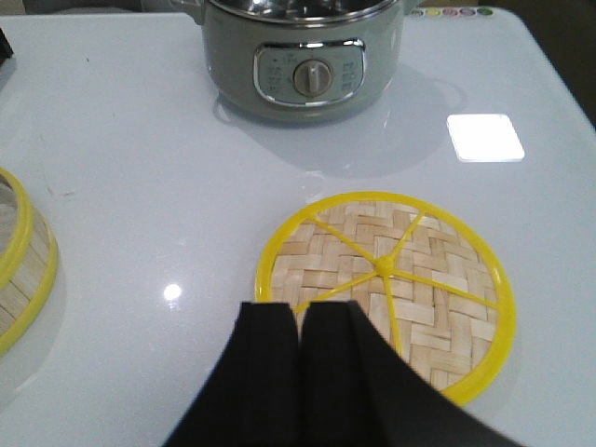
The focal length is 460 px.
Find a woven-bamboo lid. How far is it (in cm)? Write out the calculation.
Location: (429, 283)
Opposite edges: (283, 224), (512, 337)
Size in the image = √((512 − 283)² + (337 − 224)²) = 255 px
Physical size ≈ 21.6 cm
Distance = focal length × physical size ÷ size in the image = 460 × 21.6 ÷ 255 = 39.0 cm
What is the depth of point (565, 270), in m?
0.433
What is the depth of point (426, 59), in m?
0.657
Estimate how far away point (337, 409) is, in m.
0.079
